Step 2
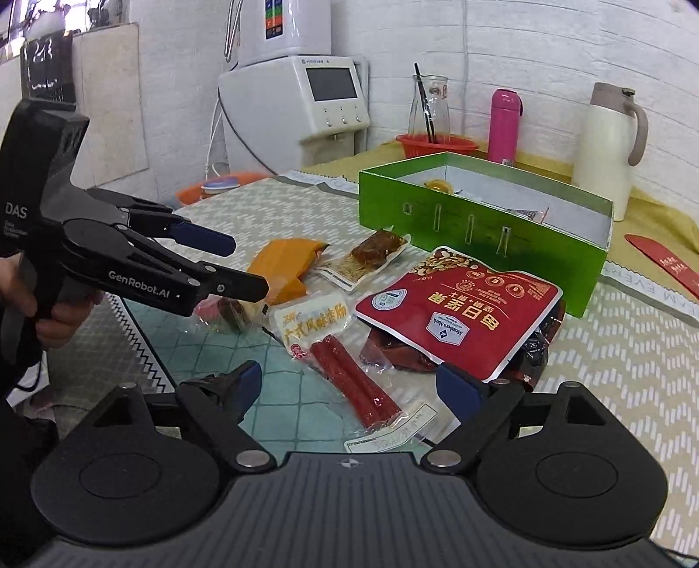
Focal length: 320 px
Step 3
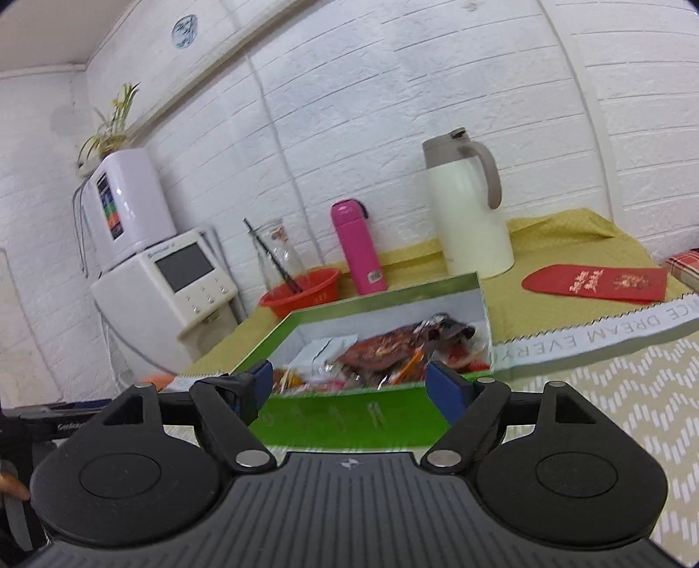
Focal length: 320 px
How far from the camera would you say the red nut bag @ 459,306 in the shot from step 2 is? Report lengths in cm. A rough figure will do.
Along the camera's viewing axis, the red nut bag @ 459,306 in the shot from step 2 is 22 cm out.
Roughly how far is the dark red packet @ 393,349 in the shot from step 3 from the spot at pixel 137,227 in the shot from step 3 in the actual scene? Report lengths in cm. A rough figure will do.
From the dark red packet @ 393,349 in the shot from step 3 to the spot at pixel 137,227 in the shot from step 3 it is 72 cm.
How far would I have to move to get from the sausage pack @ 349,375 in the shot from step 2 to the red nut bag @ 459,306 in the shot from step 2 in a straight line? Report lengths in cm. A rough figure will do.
The distance from the sausage pack @ 349,375 in the shot from step 2 to the red nut bag @ 459,306 in the shot from step 2 is 9 cm.
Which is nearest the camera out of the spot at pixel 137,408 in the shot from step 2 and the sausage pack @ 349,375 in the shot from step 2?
Comparing the spot at pixel 137,408 in the shot from step 2 and the sausage pack @ 349,375 in the shot from step 2, the smaller distance from the camera belongs to the spot at pixel 137,408 in the shot from step 2.
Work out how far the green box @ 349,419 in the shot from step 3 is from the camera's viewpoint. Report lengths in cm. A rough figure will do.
The z-distance from the camera to the green box @ 349,419 in the shot from step 3 is 25 cm.
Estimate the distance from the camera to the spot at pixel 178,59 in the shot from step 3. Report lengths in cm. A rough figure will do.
Judging by eye, the spot at pixel 178,59 in the shot from step 3 is 69 cm from the camera.
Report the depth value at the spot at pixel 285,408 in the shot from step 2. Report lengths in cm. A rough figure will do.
Measured from the camera, the spot at pixel 285,408 in the shot from step 2 is 18 cm away.
